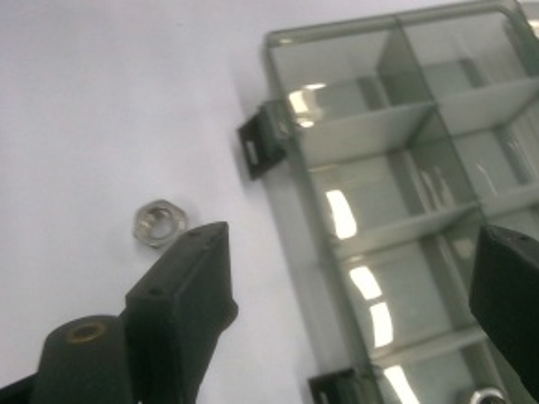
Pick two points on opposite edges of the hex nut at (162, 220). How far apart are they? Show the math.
Real size ≈ 2.1 cm
Edges: (140, 239), (178, 207)
Size in pixels = sqrt((178 - 140)^2 + (239 - 207)^2) = 50 px
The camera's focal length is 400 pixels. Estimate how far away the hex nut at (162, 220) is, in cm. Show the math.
Depth = focal length * real size / size in pixels = 400 * 2.1 / 50 = 16.8 cm
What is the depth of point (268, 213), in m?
0.193
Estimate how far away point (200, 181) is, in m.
0.194
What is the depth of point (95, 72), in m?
0.206
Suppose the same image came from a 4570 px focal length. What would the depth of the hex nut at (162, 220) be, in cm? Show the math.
Depth = focal length * real size / size in pixels = 4570 * 2.1 / 50 = 191.9 cm
